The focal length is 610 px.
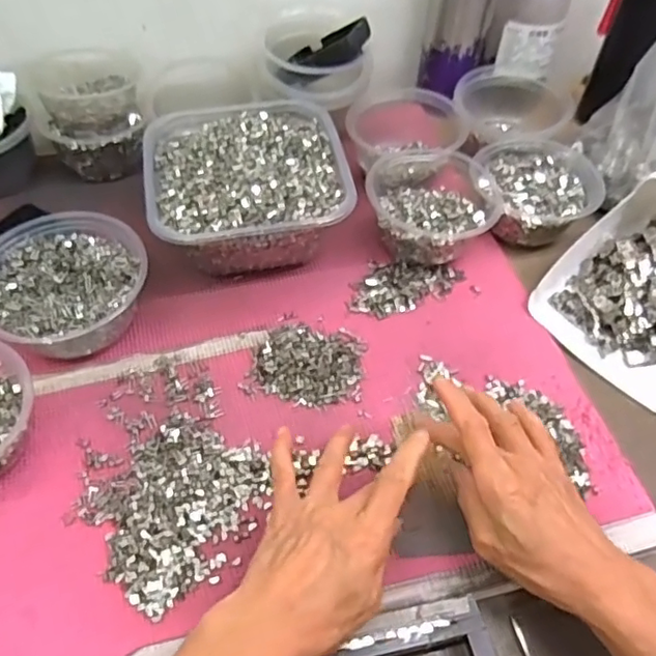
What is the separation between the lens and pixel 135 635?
37.3cm

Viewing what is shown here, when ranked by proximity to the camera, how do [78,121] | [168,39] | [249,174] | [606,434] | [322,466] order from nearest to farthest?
1. [322,466]
2. [606,434]
3. [249,174]
4. [78,121]
5. [168,39]

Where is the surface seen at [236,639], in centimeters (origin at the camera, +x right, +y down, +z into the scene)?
(-4.6, 15.9, 30.6)

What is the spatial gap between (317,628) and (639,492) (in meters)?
0.26

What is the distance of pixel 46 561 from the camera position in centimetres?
39.9

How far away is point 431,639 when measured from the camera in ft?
1.18

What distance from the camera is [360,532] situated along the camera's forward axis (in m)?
0.35

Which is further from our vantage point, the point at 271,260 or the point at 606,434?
the point at 271,260

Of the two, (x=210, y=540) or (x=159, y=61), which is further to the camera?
(x=159, y=61)

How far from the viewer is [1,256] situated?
1.616 ft

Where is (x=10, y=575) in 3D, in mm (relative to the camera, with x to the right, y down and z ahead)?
(-207, 162, 391)

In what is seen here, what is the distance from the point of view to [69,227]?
0.52 m

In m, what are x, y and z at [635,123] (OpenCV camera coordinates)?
(0.296, -0.196, 0.597)

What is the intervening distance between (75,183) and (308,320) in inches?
11.72

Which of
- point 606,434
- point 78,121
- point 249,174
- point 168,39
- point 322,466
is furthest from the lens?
point 168,39

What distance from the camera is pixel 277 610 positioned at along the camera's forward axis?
1.039 ft

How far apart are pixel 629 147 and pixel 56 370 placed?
569 millimetres

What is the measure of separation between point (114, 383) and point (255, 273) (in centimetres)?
15.8

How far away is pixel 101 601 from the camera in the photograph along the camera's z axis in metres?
0.38

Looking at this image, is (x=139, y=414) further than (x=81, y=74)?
No

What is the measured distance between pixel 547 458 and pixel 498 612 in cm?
10.6

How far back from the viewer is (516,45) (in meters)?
0.66

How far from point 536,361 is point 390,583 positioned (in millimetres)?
223
